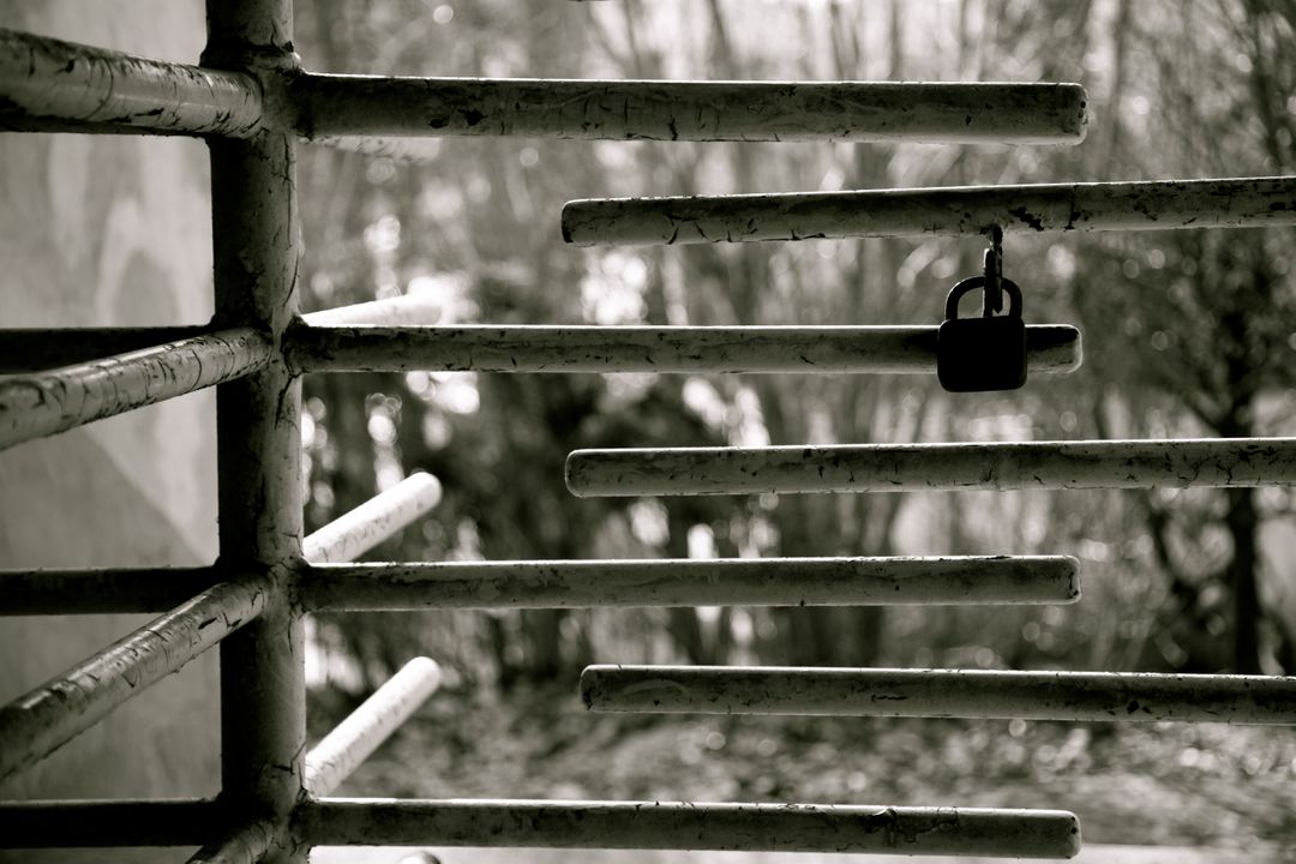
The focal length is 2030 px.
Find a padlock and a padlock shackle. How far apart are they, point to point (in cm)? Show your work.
Padlock: pixel (982, 343), depth: about 128.5 cm
Padlock shackle: pixel (984, 307), depth: about 131.0 cm
Difference in the image plane: about 2.5 cm
Depth difference = 131.0 - 128.5 = 2.5 cm
Total distance = sqrt(difference in the image plane^2 + depth difference^2) = sqrt(2.5^2 + 2.5^2) = 3.5 cm
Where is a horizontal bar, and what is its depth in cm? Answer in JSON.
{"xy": [648, 349], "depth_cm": 128.8}
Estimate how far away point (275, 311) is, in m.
1.278
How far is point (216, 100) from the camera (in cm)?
118.8
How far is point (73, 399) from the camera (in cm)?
104.2
